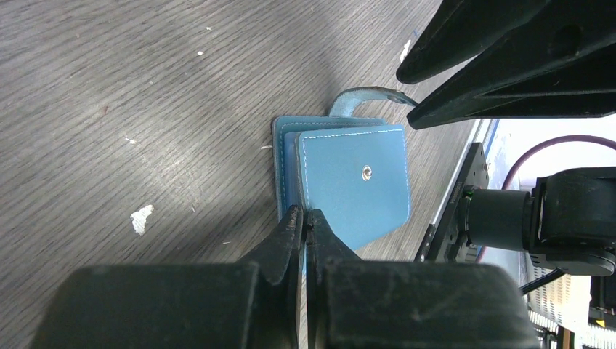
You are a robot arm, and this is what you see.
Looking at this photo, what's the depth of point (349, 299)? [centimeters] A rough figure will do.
About 3 centimeters.
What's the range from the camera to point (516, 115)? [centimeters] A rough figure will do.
About 14 centimeters.
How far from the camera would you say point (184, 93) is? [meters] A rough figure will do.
About 0.12 meters.
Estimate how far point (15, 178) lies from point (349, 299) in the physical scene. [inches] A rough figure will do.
About 4 inches.
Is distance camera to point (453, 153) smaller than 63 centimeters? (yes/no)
Yes.
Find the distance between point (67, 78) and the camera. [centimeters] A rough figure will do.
About 9 centimeters.
